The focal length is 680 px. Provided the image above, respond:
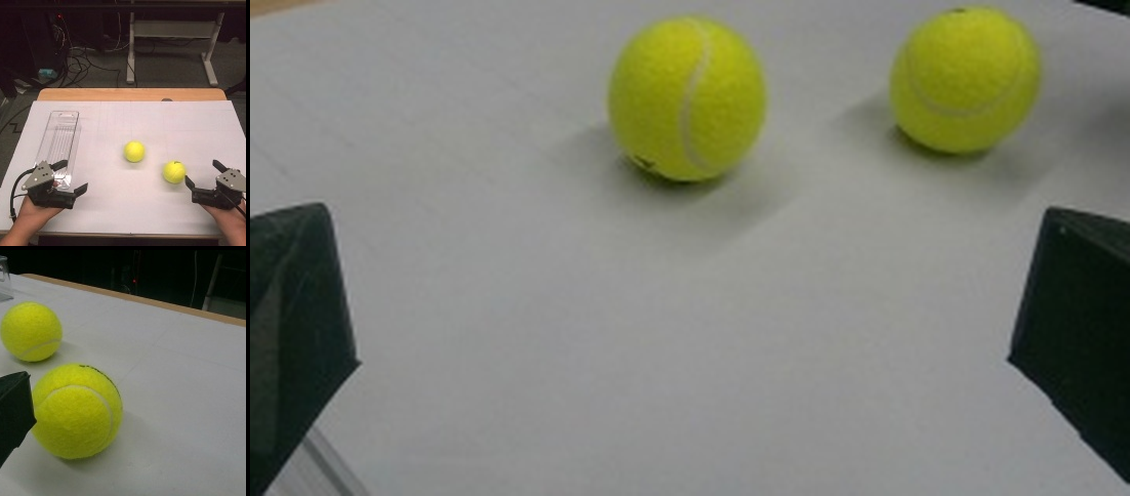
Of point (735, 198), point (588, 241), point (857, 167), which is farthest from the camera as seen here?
point (857, 167)

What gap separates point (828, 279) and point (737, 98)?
0.078m

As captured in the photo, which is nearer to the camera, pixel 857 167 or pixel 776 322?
pixel 776 322

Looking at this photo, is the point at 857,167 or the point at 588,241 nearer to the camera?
the point at 588,241

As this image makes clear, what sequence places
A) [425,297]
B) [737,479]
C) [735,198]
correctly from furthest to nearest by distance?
[735,198] > [425,297] > [737,479]

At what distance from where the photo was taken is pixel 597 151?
0.311 m

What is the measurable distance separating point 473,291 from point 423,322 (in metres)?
0.021

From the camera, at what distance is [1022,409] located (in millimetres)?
224

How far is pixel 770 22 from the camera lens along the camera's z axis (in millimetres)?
449

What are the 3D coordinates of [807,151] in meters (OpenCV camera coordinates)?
(0.056, -0.046, 0.331)

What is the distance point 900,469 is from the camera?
0.659ft

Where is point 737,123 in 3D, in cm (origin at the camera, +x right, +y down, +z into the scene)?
(1.9, -4.9, 27.3)

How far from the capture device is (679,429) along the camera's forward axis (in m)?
0.202

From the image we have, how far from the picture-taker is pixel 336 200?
0.860 ft

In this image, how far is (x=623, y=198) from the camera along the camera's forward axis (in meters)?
0.287

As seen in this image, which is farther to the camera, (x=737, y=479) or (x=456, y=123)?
(x=456, y=123)

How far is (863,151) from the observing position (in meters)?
0.337

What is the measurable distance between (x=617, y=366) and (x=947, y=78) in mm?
197

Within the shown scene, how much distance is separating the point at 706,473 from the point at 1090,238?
0.137 meters

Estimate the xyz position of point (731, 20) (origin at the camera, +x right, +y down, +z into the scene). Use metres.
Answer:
(0.026, -0.147, 0.445)

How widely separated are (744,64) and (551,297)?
0.119 meters

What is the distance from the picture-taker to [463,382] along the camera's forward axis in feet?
0.671

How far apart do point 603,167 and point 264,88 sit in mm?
175
